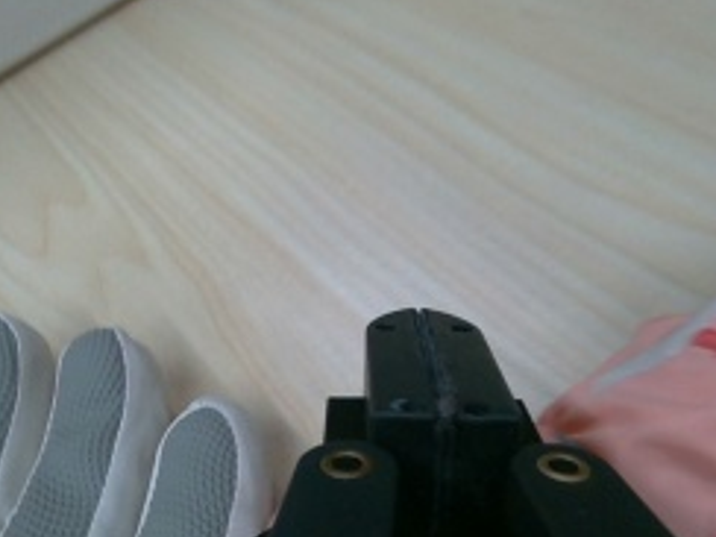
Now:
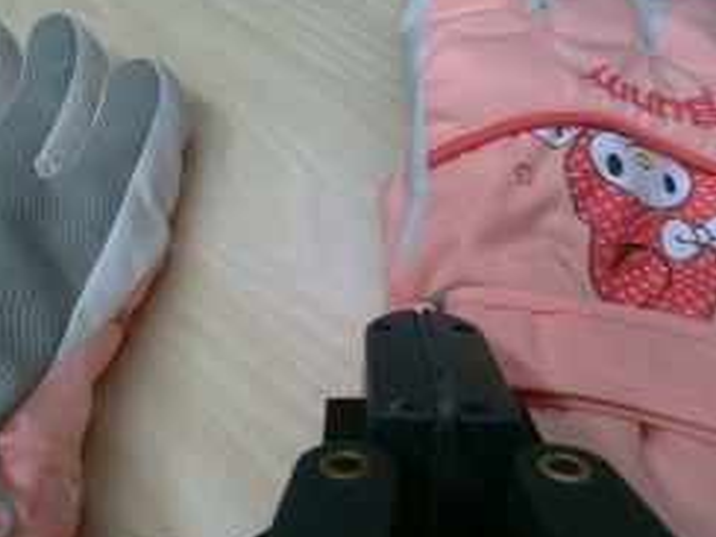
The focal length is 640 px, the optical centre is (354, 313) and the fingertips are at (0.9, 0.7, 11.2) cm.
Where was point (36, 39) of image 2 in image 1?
[73, 369]
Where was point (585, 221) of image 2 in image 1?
out of view
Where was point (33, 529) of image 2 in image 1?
out of view
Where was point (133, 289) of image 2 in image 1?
out of view
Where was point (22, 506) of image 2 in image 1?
out of view
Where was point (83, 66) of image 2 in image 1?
[132, 410]
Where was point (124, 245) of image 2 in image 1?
out of view
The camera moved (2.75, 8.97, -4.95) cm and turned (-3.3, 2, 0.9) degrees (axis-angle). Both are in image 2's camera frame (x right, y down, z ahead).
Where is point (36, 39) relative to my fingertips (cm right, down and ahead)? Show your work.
In image 1: (73, 369)
Lens distortion: small
Corrected for the turn = (73, 369) rotated by (3.3, -2, -0.9) degrees = (48, 337)
Shift in y = 337 - 39 = 298 px
Pixels from centre = 337 - 313 = 24 px
Depth = (focal length · move down - pixels from centre · move ahead) / shift = (640 · 8.97 - 24 · (-4.95)) / 298 = (5740.8 - (-118.8)) / 298 = 5859.6 / 298 = 19.7 cm
Right of the camera = (x - centre x) · depth / focal length = (36 - 354) · 19.7 / 640 = -9.8 cm
Down from the camera = (y - centre y) · depth / focal length = (39 - 313) · 19.7 / 640 = -8.4 cm
From the fingertips = (right, down, depth) - fingertips = (-9.8, -8.4, 19.7) - (0.9, 0.7, 11.2) = (-10.7, -9.1, 8.5) cm
Would closing now pinch that exact spot? no
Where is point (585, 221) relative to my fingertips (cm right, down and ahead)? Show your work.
In image 1: out of view, so can't triangulate
Depth by eye ≈ 12.9 cm
Right of the camera = (x - centre x) · depth / focal length = (585 - 354) · 12.9 / 640 = 4.7 cm
Down from the camera = (y - centre y) · depth / focal length = (221 - 313) · 12.9 / 640 = -1.9 cm
From the fingertips = (right, down, depth) - fingertips = (4.7, -1.9, 12.9) - (0.9, 0.7, 11.2) = (3.8, -2.6, 1.7) cm
Would closing now pinch that exact spot? no
